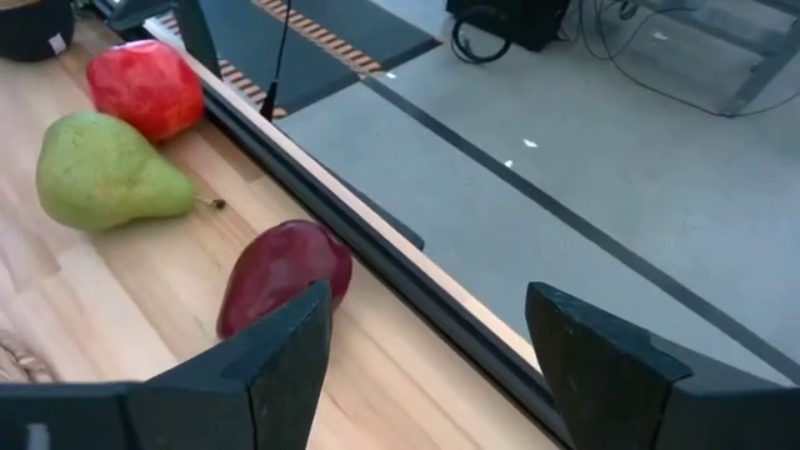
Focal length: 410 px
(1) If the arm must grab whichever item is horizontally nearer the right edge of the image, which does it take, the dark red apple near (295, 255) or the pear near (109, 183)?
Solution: the dark red apple
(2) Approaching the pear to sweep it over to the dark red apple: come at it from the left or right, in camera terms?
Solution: left
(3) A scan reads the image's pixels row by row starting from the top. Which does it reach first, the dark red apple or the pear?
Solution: the pear
